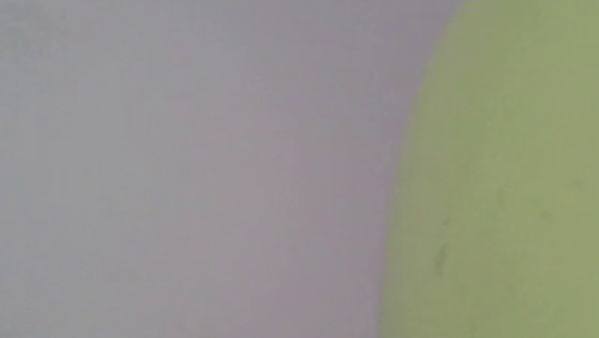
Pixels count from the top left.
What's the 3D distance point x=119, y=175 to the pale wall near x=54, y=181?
Somewhere around 42 millimetres.

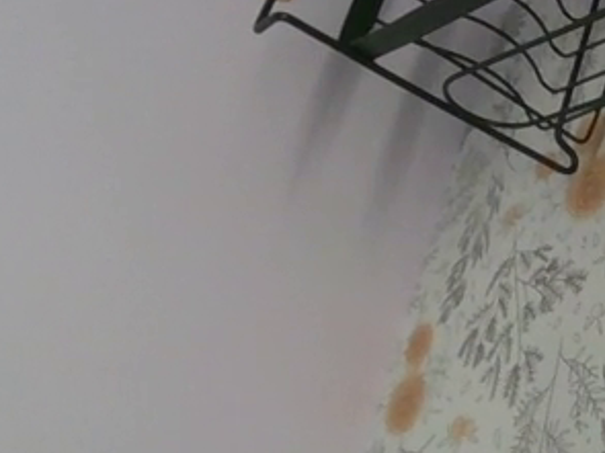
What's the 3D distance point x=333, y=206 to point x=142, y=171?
Somewhere around 124 millimetres.

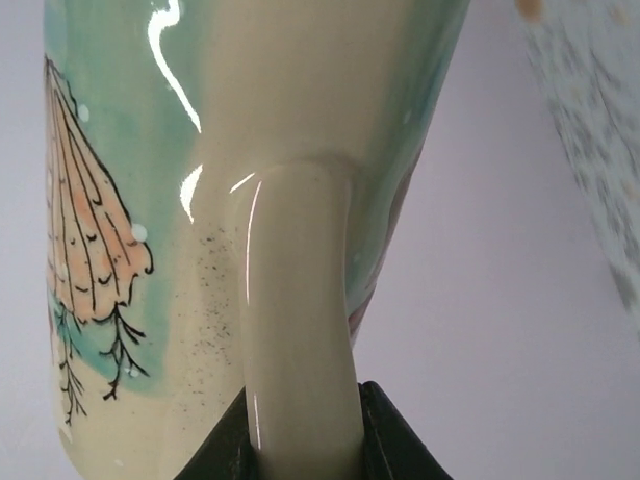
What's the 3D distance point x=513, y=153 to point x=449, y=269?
Somewhere around 135 millimetres.

